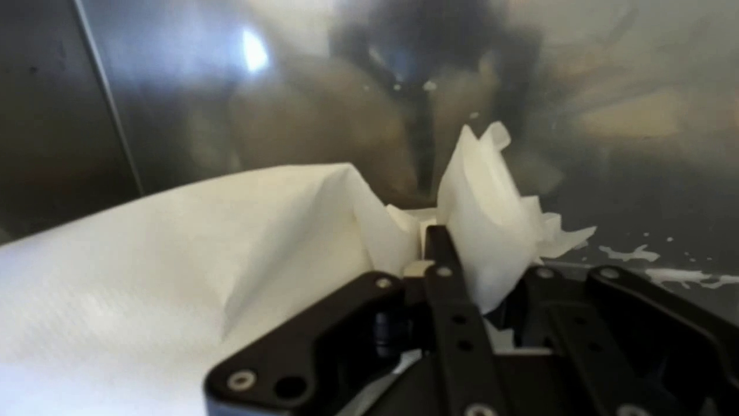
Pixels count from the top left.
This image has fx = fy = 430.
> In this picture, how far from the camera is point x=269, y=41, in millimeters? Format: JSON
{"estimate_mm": 152}
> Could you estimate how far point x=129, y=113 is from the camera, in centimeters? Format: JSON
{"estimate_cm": 17}
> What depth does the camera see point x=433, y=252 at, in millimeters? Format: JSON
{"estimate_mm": 147}
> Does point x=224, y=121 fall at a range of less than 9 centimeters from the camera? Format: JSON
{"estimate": false}
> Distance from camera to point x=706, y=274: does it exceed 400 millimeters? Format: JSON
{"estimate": false}
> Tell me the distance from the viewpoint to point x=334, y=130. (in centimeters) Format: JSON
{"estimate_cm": 17}
